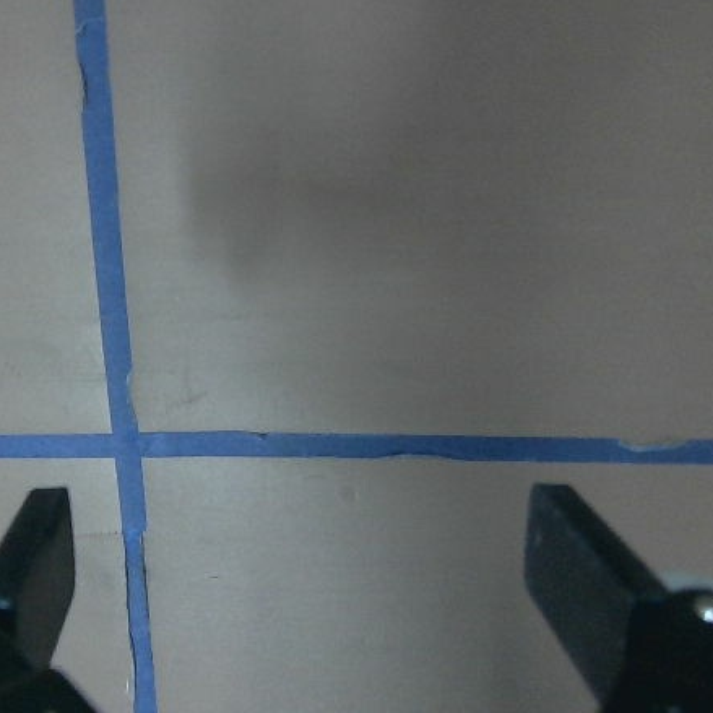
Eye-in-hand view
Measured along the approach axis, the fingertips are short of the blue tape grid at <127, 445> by 11.9 centimeters.
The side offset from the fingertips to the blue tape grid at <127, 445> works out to 5.8 centimeters left.
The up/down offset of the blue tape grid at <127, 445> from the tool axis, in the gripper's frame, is 3.3 centimeters down.
